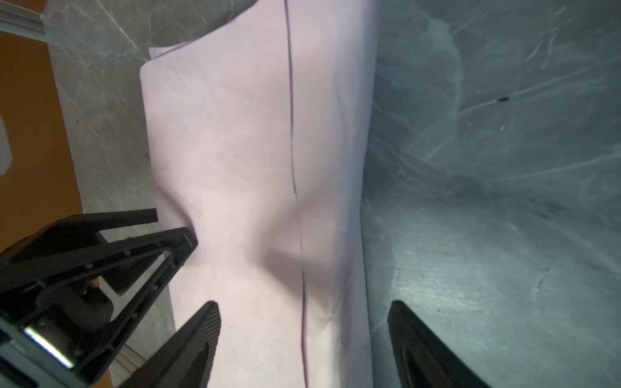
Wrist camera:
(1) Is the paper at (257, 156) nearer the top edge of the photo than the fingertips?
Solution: Yes
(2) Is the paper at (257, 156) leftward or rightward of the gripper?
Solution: Left
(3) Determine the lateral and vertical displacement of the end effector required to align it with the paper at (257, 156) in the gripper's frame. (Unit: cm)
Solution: Left: 2.4 centimetres / up: 4.8 centimetres
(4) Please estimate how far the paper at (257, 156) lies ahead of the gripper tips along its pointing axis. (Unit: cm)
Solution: 5.1 centimetres
